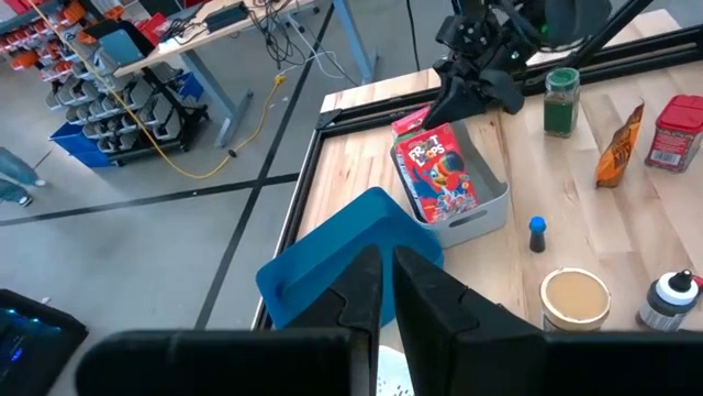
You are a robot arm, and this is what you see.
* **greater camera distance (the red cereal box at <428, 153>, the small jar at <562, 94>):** The small jar
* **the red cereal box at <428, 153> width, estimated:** 79 mm
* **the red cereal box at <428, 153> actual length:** 119 mm
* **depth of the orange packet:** 481 mm
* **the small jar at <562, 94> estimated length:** 112 mm
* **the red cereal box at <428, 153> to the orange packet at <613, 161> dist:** 256 mm
